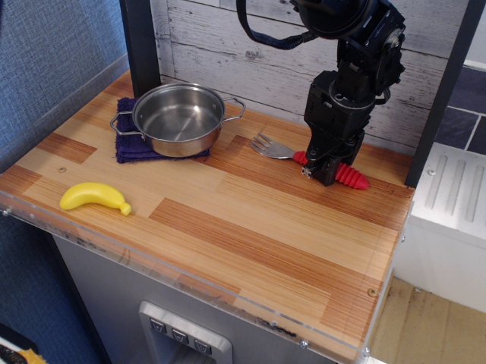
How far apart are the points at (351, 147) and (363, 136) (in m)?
0.017
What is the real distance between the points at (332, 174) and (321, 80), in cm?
9.6
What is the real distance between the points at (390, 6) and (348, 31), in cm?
5.1
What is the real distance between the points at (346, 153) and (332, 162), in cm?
5.4
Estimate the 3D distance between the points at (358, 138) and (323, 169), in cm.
4.8
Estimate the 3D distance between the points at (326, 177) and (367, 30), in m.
0.164
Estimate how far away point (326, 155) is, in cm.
42.9
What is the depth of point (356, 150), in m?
0.471
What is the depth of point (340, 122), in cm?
41.3
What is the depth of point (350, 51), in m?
0.380
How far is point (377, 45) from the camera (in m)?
0.330
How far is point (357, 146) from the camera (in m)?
0.463
